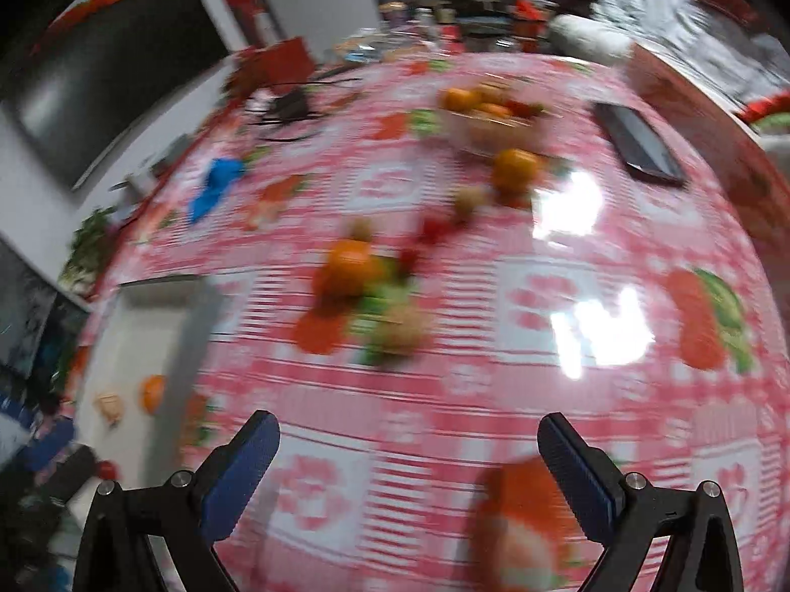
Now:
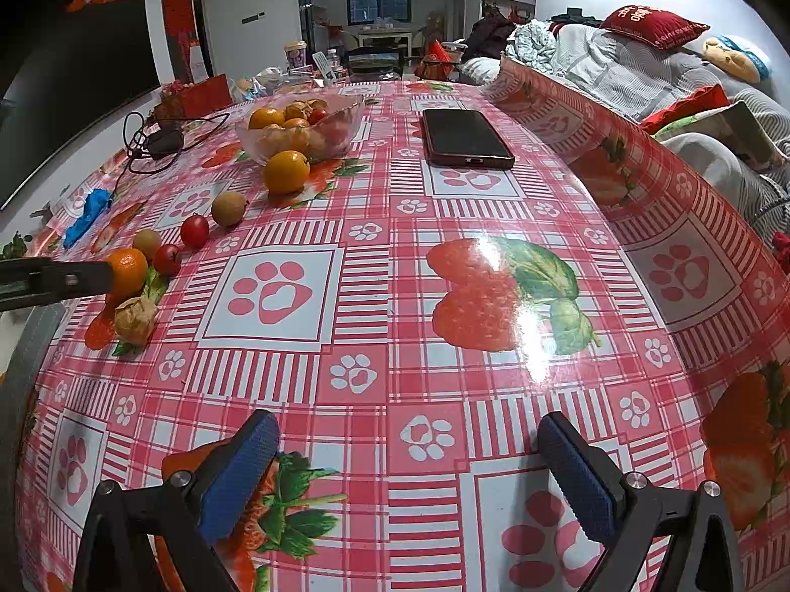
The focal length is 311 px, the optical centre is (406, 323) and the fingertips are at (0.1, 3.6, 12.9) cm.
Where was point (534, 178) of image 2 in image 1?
[705, 202]
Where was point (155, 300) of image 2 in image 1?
[401, 301]
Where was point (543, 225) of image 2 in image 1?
[721, 258]
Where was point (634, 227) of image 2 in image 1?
[774, 265]
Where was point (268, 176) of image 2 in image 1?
[501, 173]
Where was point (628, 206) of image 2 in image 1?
[770, 243]
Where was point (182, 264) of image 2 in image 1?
[418, 260]
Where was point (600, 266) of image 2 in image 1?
[755, 301]
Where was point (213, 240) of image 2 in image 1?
[447, 235]
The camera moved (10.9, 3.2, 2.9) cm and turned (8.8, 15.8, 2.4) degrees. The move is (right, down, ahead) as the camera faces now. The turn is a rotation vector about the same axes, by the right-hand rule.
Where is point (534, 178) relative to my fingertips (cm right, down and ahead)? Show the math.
In image 1: (705, 202)
Lens distortion: too large to triangulate
Estimated depth ≈ 22.8 cm
Right of the camera ≈ 10.8 cm
Down from the camera ≈ -12.3 cm
From the fingertips = (right, down, depth) - fingertips = (10.8, -12.3, 22.8) - (0.1, 3.6, 12.9) = (10.7, -15.9, 9.9) cm
Between the fingers? no
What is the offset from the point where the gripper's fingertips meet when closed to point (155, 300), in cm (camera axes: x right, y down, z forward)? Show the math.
In image 1: (401, 301)
Lens distortion: too large to triangulate
Estimated depth ≈ 15.4 cm
Right of the camera ≈ -16.4 cm
Down from the camera ≈ -1.5 cm
From the fingertips = (right, down, depth) - fingertips = (-16.4, -1.5, 15.4) - (0.1, 3.6, 12.9) = (-16.5, -5.1, 2.5) cm
Between the fingers? no
